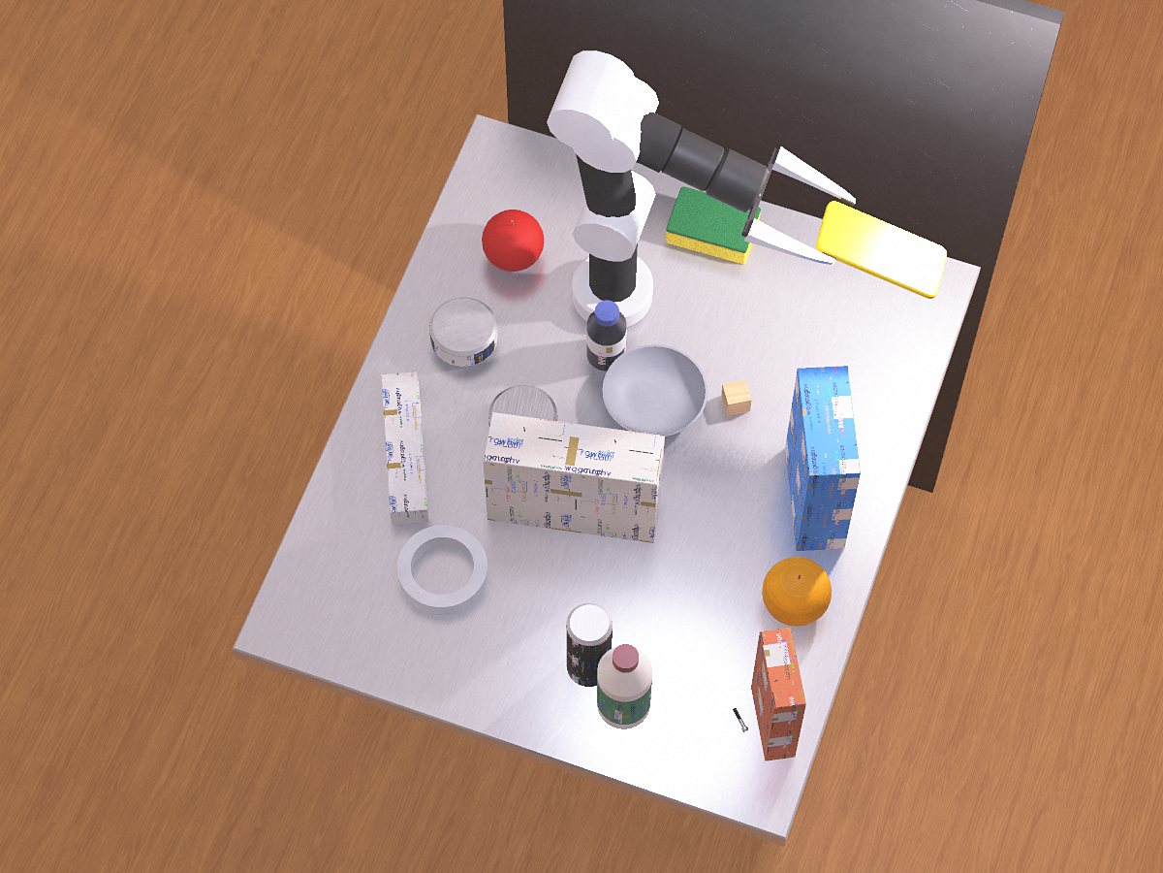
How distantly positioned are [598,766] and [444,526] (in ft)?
1.156

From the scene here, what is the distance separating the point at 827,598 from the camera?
3086 millimetres

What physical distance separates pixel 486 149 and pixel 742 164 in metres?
0.547

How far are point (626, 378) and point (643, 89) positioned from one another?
43.3cm

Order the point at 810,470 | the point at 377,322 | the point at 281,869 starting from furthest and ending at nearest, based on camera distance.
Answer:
the point at 377,322
the point at 281,869
the point at 810,470

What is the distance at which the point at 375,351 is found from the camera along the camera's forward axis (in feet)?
10.829

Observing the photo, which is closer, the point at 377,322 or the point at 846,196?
the point at 846,196

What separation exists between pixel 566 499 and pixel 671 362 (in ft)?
0.895

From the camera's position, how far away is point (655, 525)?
316.5 cm

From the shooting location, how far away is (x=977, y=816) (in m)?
3.967

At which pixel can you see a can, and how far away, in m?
(463, 332), 3.273 m

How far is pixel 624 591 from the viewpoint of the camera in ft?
10.333

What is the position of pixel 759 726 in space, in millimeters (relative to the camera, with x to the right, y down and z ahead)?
(208, 339, 3060)

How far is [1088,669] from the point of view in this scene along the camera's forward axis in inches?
160.52

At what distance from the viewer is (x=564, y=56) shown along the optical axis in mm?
3518

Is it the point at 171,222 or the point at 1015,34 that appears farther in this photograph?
the point at 171,222

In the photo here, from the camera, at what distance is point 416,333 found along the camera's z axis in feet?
10.869

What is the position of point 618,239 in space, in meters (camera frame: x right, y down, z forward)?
(0.045, -0.236, 3.127)

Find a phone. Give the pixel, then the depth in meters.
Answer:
[882, 249], 3.032 meters
